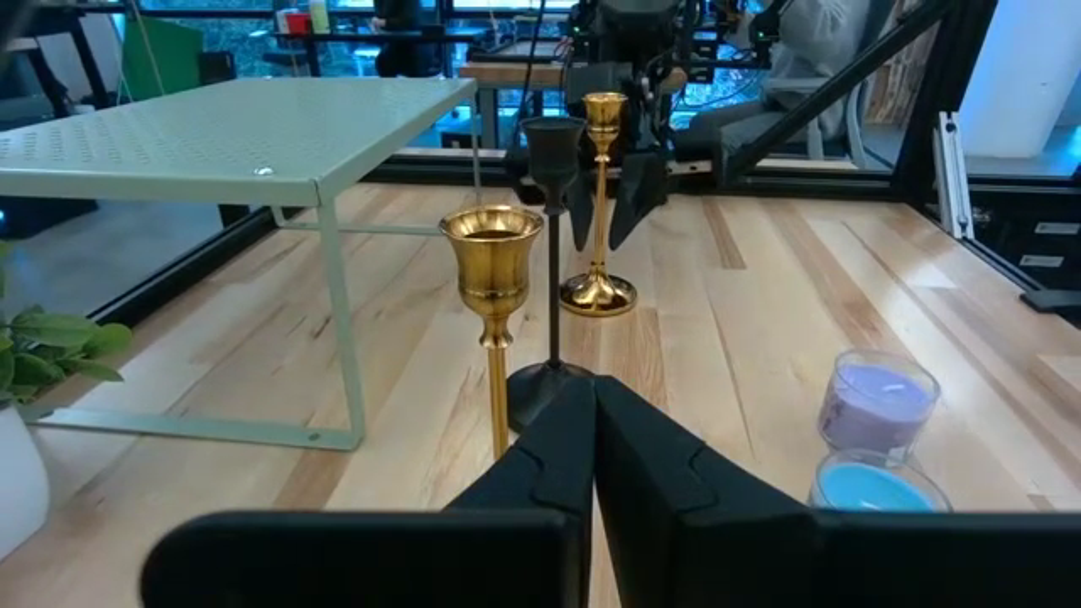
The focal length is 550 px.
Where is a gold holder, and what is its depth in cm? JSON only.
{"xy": [598, 294], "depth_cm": 45.7}
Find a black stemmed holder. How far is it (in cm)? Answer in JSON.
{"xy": [553, 132], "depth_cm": 26.5}
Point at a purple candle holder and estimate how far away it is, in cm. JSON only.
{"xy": [884, 390], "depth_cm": 30.2}
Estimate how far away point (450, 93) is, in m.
0.44
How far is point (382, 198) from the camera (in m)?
0.70
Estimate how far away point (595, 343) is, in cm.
40.8
